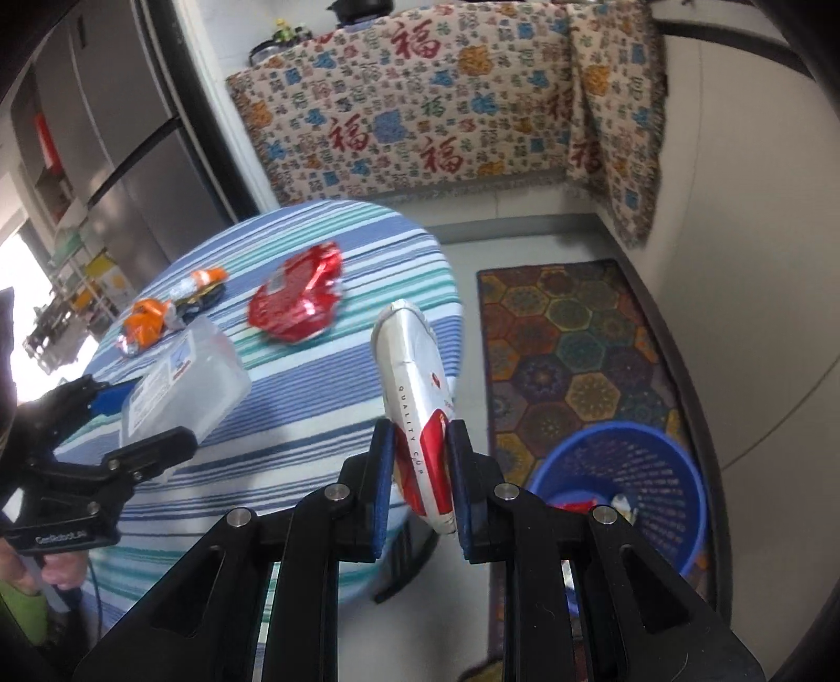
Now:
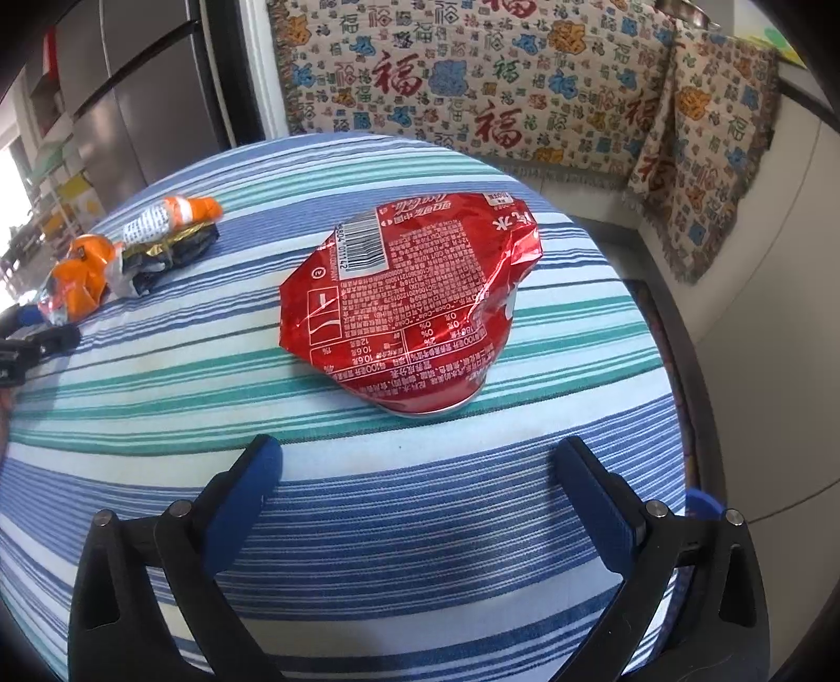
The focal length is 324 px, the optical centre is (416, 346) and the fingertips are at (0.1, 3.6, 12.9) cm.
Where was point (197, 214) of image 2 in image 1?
[212, 278]
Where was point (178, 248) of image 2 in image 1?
[204, 298]
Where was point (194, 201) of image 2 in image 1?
[209, 271]
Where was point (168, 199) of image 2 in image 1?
[193, 273]
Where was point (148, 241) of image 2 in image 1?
[187, 296]
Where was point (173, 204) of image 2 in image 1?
[197, 275]
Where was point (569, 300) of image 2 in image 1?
[396, 281]
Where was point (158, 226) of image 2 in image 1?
[191, 288]
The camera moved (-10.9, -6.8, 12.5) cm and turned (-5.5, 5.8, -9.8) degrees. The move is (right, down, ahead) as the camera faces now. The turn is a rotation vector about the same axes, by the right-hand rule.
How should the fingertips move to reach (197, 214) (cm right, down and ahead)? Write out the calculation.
Match in image 1: (212, 278)
Lens distortion: too large to triangulate
Estimated depth ≈ 18.6 cm
Right of the camera ≈ -16.4 cm
Down from the camera ≈ -9.9 cm
From the fingertips = (right, down, depth) − fingertips = (-16.4, -9.9, 18.6) − (0.1, 3.6, 12.9) = (-16.5, -13.5, 5.7) cm
Would closing now pinch that exact spot? no
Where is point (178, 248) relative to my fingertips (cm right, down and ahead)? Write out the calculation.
Match in image 1: (204, 298)
Lens distortion: too large to triangulate
Estimated depth ≈ 16.0 cm
Right of the camera ≈ -15.4 cm
Down from the camera ≈ -6.3 cm
From the fingertips = (right, down, depth) − fingertips = (-15.4, -6.3, 16.0) − (0.1, 3.6, 12.9) = (-15.5, -9.9, 3.1) cm
Would closing now pinch that exact spot? no
